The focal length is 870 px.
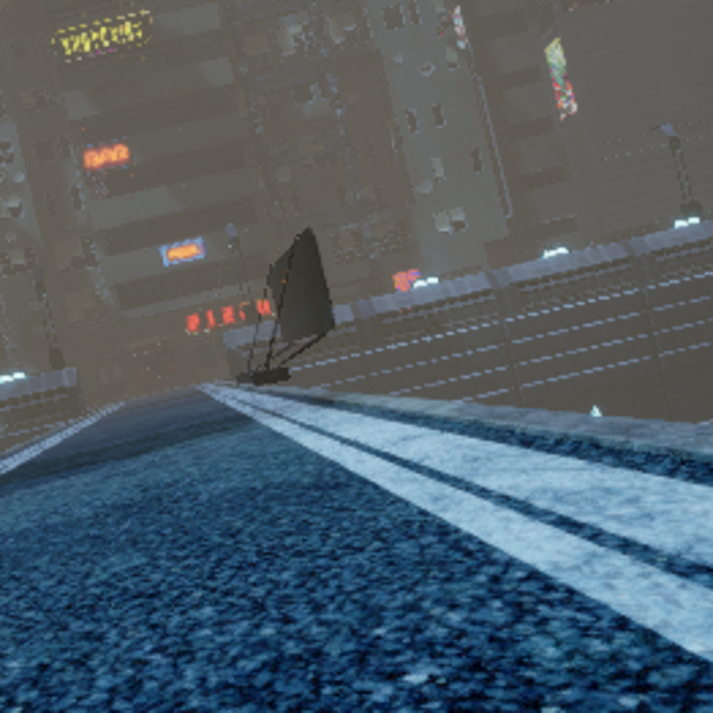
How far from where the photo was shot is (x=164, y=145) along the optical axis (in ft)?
147

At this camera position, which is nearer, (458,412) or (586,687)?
(586,687)

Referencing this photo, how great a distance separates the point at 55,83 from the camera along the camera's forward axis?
4668 centimetres

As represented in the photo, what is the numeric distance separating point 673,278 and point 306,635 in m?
40.7

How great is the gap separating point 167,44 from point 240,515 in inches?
1824

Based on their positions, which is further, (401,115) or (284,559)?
(401,115)

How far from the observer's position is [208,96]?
45.9 m

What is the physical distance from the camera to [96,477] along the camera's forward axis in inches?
250

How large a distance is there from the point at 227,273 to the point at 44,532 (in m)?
42.4

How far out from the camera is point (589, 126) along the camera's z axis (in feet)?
169

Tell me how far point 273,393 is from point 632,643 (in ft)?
42.4

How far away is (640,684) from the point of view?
1451 millimetres

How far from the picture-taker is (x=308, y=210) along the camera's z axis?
49.6 m

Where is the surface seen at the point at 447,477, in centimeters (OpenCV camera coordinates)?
(32, 47, 351)

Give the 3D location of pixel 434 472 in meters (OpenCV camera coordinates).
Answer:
(0.28, 0.47, 3.70)

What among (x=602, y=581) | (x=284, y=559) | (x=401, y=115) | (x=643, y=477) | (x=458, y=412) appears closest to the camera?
(x=602, y=581)

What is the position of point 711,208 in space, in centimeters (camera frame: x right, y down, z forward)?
(1856, -810, 5274)

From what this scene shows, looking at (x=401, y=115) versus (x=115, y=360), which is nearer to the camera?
(x=115, y=360)

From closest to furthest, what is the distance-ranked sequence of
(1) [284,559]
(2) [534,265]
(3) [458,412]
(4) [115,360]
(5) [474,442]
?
1. (1) [284,559]
2. (5) [474,442]
3. (3) [458,412]
4. (2) [534,265]
5. (4) [115,360]

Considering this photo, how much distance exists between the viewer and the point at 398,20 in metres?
51.1

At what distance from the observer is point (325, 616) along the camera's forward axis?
2.04 m

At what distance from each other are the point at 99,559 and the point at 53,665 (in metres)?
1.22

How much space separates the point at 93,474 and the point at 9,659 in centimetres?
467
